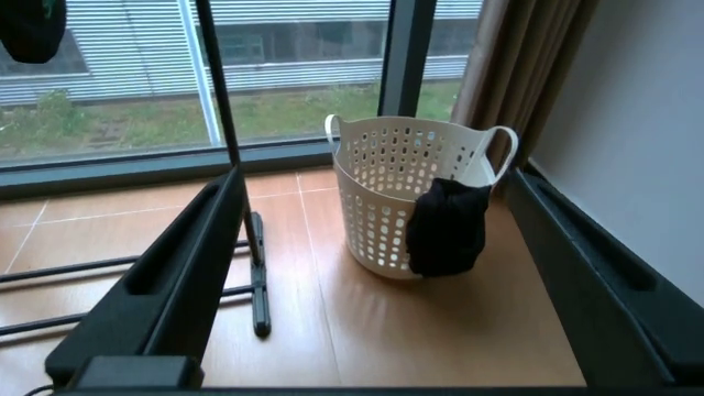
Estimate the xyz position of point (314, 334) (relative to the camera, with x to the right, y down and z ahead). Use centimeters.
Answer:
(-8.6, 33.0, 84.8)

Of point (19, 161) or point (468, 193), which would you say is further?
point (19, 161)

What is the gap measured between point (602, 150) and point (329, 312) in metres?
0.901

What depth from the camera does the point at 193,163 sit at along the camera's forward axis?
1234 mm

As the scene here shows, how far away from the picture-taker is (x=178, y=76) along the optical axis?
44.29 inches

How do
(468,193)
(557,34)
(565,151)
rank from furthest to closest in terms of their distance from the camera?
(565,151), (557,34), (468,193)

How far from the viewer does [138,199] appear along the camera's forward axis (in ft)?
3.824

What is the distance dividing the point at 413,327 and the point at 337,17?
0.935 meters

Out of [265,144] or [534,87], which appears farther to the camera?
[265,144]

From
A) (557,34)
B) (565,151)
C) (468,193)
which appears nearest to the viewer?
(468,193)

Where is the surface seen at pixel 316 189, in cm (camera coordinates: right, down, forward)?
(-11.8, -2.4, 124.2)

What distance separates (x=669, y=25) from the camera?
32.64 inches

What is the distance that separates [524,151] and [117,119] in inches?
53.93

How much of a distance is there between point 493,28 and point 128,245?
46.64 inches

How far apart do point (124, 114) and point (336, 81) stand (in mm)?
710

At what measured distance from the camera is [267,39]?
1.109 m

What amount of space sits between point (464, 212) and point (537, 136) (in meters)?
0.628

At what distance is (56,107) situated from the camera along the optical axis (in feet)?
3.631

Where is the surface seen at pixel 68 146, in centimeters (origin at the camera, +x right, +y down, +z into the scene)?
(-95.3, -16.8, 119.2)

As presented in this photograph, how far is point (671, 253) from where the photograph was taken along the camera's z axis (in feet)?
2.844

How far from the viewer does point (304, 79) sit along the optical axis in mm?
1214

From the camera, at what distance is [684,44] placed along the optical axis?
0.802 meters

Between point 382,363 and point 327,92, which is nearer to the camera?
point 382,363
